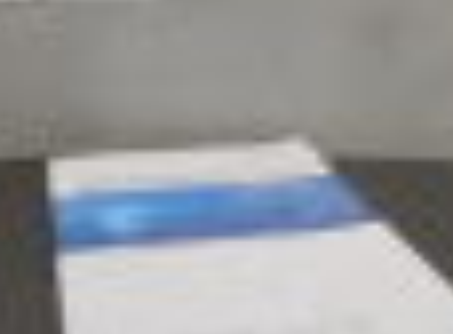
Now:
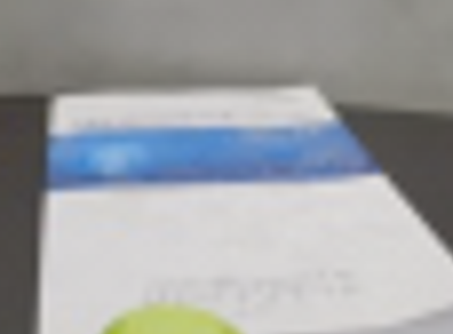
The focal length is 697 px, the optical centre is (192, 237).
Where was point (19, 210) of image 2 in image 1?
[31, 274]
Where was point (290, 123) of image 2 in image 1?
[286, 177]
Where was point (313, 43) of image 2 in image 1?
[300, 97]
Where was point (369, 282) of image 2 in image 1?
[385, 325]
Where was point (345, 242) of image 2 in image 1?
[356, 289]
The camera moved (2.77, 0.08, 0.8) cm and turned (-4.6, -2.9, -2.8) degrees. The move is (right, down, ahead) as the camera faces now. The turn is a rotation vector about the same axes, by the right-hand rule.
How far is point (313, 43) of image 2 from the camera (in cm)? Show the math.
Match in image 1: (300, 97)
Lens distortion: too large to triangulate
Depth ≈ 57.0 cm
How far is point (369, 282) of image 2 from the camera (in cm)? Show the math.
Match in image 1: (385, 325)
Lens distortion: too large to triangulate
Depth ≈ 34.4 cm
